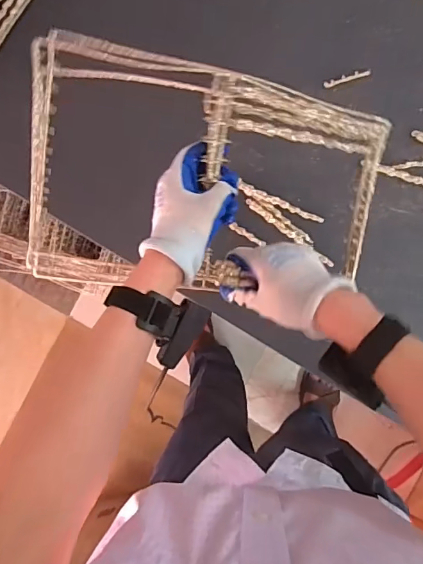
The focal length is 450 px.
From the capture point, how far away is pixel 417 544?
0.321 meters

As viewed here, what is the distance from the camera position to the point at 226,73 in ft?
1.435

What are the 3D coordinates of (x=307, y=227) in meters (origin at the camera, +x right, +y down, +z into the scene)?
(0.143, -0.082, 0.661)

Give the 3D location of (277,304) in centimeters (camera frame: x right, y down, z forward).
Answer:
(6.6, 2.2, 44.8)

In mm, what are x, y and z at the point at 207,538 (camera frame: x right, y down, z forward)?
(-3, 175, 316)

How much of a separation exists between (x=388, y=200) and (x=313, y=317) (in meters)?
0.322

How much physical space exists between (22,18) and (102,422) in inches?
26.69

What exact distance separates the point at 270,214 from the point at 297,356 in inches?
8.20

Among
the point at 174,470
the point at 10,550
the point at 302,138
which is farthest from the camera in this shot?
the point at 174,470

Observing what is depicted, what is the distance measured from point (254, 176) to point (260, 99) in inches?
8.99

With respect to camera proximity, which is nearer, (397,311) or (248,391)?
(397,311)

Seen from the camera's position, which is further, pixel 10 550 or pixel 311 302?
pixel 311 302

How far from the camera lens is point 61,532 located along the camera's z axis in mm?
312

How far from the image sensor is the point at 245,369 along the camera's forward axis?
1.383 m

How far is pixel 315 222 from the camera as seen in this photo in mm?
661

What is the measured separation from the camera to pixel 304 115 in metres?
0.467

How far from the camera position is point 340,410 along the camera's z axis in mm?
1313

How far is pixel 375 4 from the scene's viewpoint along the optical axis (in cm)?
65.7

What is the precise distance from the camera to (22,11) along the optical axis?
70.6cm

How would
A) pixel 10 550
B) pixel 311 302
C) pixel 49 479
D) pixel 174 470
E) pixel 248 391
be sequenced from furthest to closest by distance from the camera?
pixel 248 391 > pixel 174 470 > pixel 311 302 > pixel 49 479 > pixel 10 550

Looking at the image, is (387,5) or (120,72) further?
(387,5)

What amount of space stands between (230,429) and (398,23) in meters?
0.687

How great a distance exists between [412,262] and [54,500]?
557 millimetres
